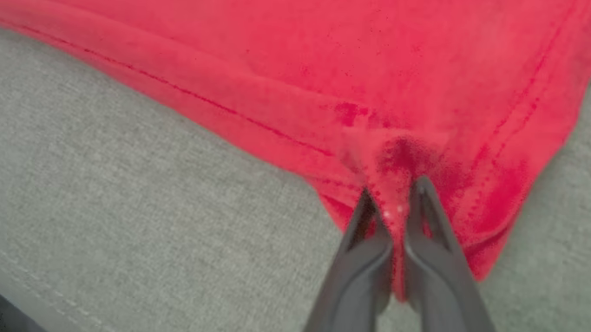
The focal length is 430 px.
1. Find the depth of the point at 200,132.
The depth is 16.0 cm.
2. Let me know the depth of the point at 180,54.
I'd say 16.2 cm.
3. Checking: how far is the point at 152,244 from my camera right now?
I'd say 15.8 cm.
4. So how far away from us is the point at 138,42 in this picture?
Approximately 16.9 cm.
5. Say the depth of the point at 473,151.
The camera is 12.1 cm from the point at 473,151.
